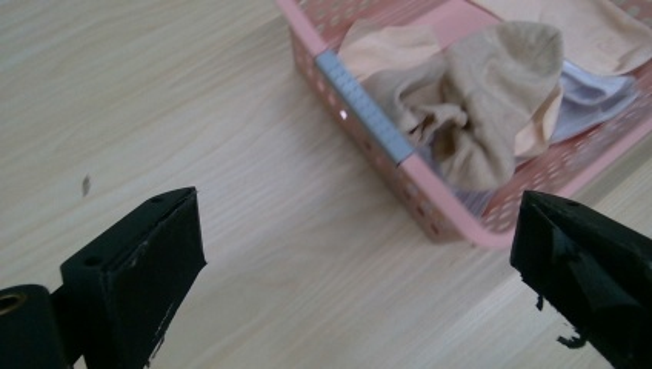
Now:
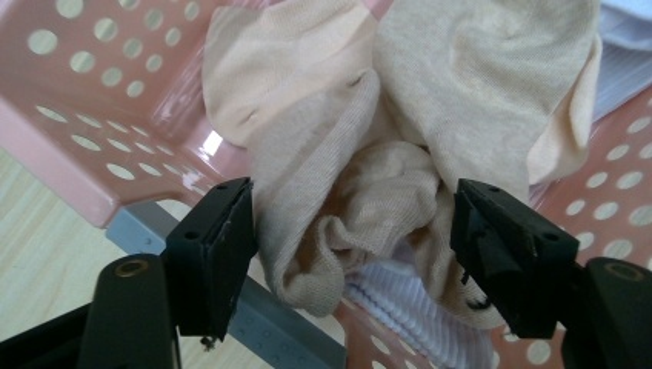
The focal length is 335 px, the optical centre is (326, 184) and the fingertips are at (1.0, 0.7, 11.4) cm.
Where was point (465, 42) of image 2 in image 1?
[493, 66]
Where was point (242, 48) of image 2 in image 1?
[366, 41]
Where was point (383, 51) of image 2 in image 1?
[451, 55]
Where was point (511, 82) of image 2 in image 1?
[513, 91]
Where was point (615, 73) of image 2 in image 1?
[572, 118]
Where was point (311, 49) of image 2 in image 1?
[403, 55]
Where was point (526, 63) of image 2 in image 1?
[523, 82]
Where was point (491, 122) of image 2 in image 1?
[500, 105]
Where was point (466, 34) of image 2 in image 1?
[494, 63]
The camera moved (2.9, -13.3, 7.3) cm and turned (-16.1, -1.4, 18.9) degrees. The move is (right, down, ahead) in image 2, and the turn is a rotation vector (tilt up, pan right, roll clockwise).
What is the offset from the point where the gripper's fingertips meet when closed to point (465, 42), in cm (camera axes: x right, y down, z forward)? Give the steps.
In image 1: (493, 66)
Lens distortion: small
Corrected for the turn = (493, 66) rotated by (16.1, 1.4, -18.9) degrees = (461, -119)
Disparity in y = -119 - 42 = -161 px
Pixels from centre = -119 - 184 = -303 px
Depth = (focal length * move down - pixels from centre * move ahead) / disparity = (335 * (-13.3) - (-303) * 7.3) / (-161) = (-4455.5 - (-2211.9)) / (-161) = -2243.6 / (-161) = 13.9 cm
Right of the camera = (x - centre x) * depth / focal length = (465 - 326) * 13.9 / 335 = 5.8 cm
Down from the camera = (y - centre y) * depth / focal length = (42 - 184) * 13.9 / 335 = -5.9 cm
From the fingertips = (right, down, depth) - fingertips = (5.8, -5.9, 13.9) - (1.0, 0.7, 11.4) = (4.8, -6.6, 2.5) cm
Would the fingertips close on that exact spot? no
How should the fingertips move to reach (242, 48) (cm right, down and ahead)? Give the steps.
In image 1: (366, 41)
Lens distortion: small
Corrected for the turn = (366, 41) rotated by (16.1, 1.4, -18.9) degrees = (307, -96)
Disparity in y = -96 - 48 = -144 px
Pixels from centre = -96 - 184 = -280 px
Depth = (focal length * move down - pixels from centre * move ahead) / disparity = (335 * (-13.3) - (-280) * 7.3) / (-144) = (-4455.5 - (-2044)) / (-144) = -2411.5 / (-144) = 16.7 cm
Right of the camera = (x - centre x) * depth / focal length = (242 - 326) * 16.7 / 335 = -4.2 cm
Down from the camera = (y - centre y) * depth / focal length = (48 - 184) * 16.7 / 335 = -6.8 cm
From the fingertips = (right, down, depth) - fingertips = (-4.2, -6.8, 16.7) - (1.0, 0.7, 11.4) = (-5.2, -7.5, 5.3) cm
Would the fingertips close on that exact spot? no
